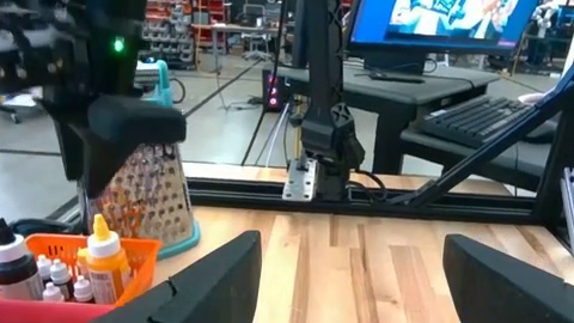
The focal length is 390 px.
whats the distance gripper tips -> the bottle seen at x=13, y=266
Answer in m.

0.393 m, roughly.

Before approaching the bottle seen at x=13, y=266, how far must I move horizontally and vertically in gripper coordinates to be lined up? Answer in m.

Move 0.298 m left and 0.143 m down.

